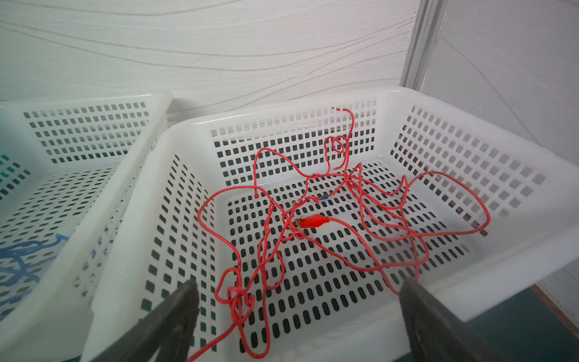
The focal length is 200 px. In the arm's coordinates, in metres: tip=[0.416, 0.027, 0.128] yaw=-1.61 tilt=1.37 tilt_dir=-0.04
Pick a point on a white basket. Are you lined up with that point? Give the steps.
White basket: pixel (334, 317)
Spot straight below the gripper: (300, 356)
Error right in the image ≈ 0.031 m
Error up in the image ≈ 0.025 m
Image right, in the arm's axes = (cos(yaw), sin(yaw)) = (cos(-1.61), sin(-1.61)) = (-0.039, -0.999)
Image up, in the arm's axes = (-sin(yaw), cos(yaw)) = (0.999, -0.039)
Move = error right × image right + error up × image up = 0.031 × (-0.039, -0.999) + 0.025 × (0.999, -0.039) = (0.024, -0.032) m
Goal = tip + move = (0.416, 0.027) + (0.024, -0.032) = (0.440, -0.005) m
Length of the move = √(0.024² + (-0.032)²) = 0.040 m
Lined up (within 0.02 m)? 0.040 ≥ 0.02, so no
